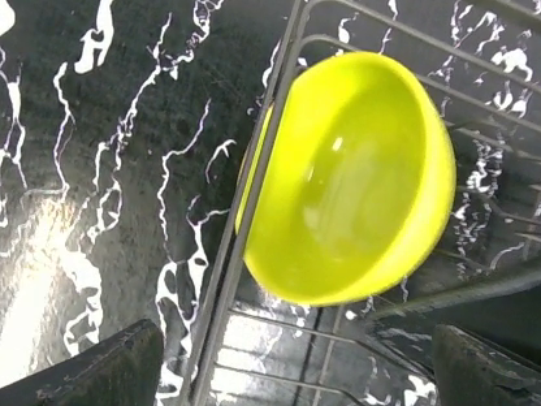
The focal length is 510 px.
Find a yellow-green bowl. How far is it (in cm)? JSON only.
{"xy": [358, 190], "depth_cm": 24.0}
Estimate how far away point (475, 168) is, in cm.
32.7
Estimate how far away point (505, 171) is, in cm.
33.3
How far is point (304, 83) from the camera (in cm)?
23.2
